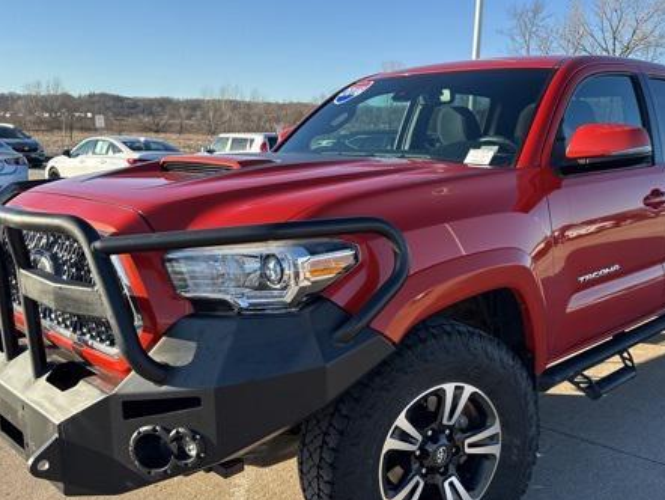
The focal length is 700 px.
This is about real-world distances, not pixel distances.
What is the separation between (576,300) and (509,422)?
75 centimetres

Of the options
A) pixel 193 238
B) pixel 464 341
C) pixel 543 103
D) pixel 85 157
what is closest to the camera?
pixel 193 238

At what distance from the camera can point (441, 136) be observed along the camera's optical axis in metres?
3.28

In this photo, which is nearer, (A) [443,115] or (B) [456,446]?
(B) [456,446]

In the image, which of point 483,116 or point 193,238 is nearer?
point 193,238

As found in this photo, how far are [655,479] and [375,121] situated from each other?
2.23 meters

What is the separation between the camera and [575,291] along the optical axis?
3019 millimetres

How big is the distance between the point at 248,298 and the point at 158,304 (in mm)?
264

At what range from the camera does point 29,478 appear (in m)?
3.27

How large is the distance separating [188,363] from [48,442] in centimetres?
49

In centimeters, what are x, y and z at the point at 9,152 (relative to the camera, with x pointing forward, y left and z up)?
(1288, 565, 169)

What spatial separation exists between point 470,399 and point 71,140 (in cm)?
5765

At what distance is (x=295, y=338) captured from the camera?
79.2 inches

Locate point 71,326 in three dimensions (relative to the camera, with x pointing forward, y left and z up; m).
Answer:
(2.45, 0.88, -0.26)

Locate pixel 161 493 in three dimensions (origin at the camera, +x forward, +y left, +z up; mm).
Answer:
(3128, 753, -1075)

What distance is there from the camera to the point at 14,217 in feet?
7.47

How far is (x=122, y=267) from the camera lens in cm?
213

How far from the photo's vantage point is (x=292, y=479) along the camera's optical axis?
10.6 feet

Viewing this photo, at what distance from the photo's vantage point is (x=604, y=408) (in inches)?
159

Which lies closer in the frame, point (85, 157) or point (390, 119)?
point (390, 119)

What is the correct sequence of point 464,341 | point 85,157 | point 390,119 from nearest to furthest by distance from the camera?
1. point 464,341
2. point 390,119
3. point 85,157

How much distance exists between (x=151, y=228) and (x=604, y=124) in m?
2.02

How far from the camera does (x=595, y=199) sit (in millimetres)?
3068
